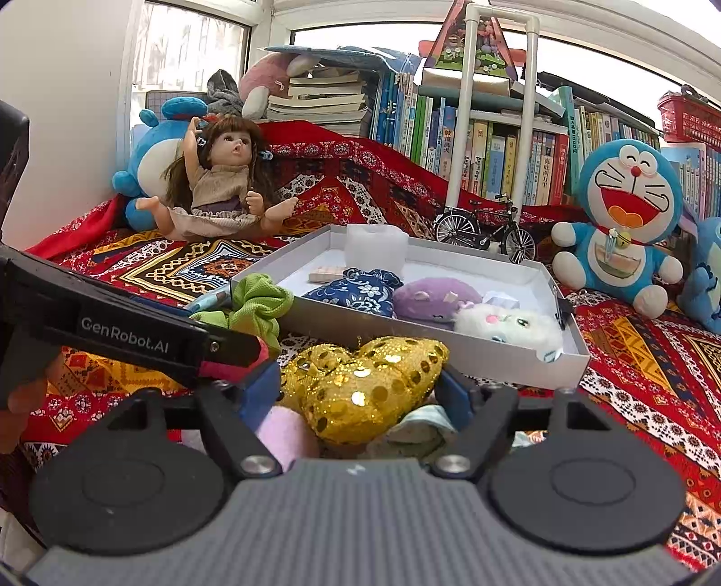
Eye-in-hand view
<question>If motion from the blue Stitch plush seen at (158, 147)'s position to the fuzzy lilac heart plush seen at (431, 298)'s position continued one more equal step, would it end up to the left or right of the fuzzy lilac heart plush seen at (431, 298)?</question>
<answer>Right</answer>
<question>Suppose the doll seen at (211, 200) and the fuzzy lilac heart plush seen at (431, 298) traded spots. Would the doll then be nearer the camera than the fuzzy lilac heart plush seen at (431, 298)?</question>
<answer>Yes</answer>
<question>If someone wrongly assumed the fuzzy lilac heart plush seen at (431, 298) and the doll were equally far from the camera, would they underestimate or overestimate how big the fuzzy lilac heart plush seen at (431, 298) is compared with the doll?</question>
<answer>Overestimate</answer>
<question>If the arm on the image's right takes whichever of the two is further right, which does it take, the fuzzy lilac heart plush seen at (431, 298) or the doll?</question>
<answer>The fuzzy lilac heart plush</answer>
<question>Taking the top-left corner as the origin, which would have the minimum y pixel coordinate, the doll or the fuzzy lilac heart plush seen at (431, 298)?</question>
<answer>The doll</answer>
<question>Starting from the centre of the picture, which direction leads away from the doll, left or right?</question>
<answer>Right</answer>
